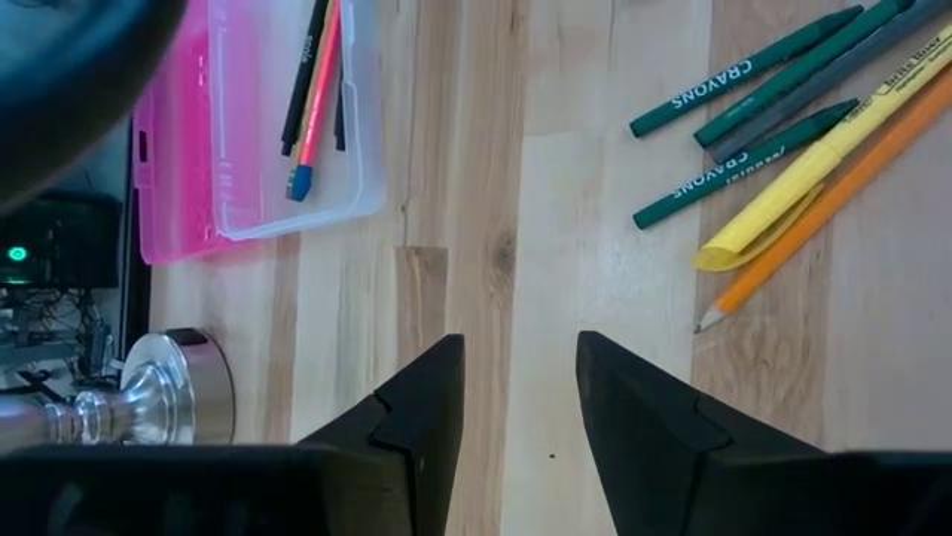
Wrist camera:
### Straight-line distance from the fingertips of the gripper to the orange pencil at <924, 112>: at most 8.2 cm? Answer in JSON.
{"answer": false}

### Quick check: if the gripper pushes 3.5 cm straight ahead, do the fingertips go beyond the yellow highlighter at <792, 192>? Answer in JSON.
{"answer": false}

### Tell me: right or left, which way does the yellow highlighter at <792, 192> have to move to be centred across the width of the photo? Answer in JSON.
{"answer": "left"}

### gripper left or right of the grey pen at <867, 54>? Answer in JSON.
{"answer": "left"}

